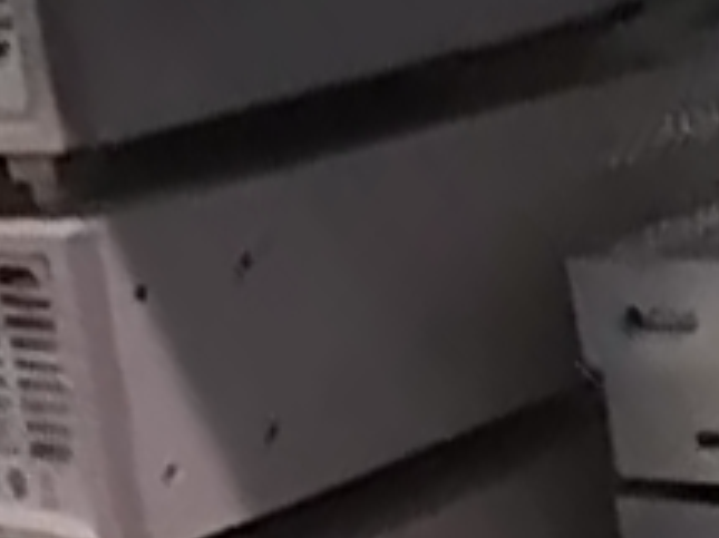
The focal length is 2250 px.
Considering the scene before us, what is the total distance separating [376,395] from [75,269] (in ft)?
0.337

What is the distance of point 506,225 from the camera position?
63.9 centimetres

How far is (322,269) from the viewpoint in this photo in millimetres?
599

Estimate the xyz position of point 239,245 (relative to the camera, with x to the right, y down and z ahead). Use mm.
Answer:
(-31, -6, 580)

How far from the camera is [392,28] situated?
63.7cm

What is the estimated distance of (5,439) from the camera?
0.612m

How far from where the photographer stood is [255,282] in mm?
586

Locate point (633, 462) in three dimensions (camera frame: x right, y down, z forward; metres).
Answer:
(0.078, 0.055, 0.640)

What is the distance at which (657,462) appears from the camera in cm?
64.3

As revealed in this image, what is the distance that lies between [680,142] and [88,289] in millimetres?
232

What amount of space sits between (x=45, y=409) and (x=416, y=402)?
105mm

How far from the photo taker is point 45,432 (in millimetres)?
602

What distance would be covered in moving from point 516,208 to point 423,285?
0.040m

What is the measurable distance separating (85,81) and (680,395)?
0.660 ft

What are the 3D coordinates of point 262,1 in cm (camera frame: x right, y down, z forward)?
(-2.5, -6.9, 58.3)

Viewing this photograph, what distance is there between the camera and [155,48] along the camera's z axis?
1.816 ft

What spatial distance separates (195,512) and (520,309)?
124 millimetres

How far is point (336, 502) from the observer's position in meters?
0.624
